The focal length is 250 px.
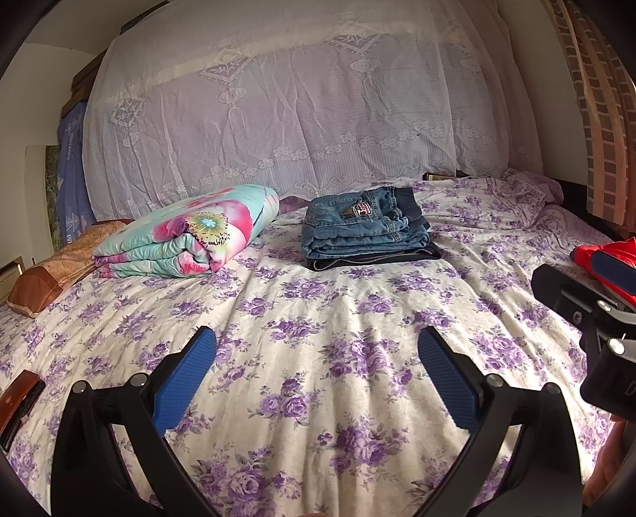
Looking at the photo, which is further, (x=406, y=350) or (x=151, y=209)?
(x=151, y=209)

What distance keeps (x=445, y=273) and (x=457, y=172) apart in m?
0.492

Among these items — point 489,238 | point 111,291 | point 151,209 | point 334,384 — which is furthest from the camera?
point 151,209

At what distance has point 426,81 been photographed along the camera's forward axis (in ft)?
1.819

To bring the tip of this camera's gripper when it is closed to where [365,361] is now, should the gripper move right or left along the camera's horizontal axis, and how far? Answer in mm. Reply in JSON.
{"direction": "right", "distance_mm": 47}

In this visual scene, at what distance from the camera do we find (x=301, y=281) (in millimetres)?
388

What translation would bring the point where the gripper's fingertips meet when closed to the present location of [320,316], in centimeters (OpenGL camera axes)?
(0.7, -3.3, -16.5)

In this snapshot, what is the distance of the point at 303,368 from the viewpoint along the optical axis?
0.715 ft

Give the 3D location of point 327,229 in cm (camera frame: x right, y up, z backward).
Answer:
(2.0, 5.4, -41.6)

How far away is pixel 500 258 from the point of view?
374 millimetres

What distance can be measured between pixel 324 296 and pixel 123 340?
295mm

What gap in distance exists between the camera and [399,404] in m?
0.161

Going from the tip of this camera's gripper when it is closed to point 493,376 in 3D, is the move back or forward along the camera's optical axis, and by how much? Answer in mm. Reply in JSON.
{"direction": "back", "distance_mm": 72}

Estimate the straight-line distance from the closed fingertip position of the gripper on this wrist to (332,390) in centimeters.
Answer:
9.6

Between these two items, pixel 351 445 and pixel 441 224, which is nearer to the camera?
pixel 351 445

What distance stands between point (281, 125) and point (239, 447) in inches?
31.51

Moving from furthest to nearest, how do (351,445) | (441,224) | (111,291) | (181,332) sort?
1. (441,224)
2. (111,291)
3. (181,332)
4. (351,445)

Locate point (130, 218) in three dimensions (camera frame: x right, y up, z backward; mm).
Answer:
(-781, 178, -800)

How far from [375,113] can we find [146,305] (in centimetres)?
75.3

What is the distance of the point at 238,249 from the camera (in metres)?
0.488

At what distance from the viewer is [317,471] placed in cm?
11.8

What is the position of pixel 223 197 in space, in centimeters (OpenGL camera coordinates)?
(-23.4, 16.1, -57.9)

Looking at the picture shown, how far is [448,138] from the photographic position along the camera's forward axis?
60.3 centimetres

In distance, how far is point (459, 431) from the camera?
0.122m

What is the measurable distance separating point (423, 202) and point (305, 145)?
1.313 feet

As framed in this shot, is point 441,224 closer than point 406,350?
No

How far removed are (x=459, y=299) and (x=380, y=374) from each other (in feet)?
0.556
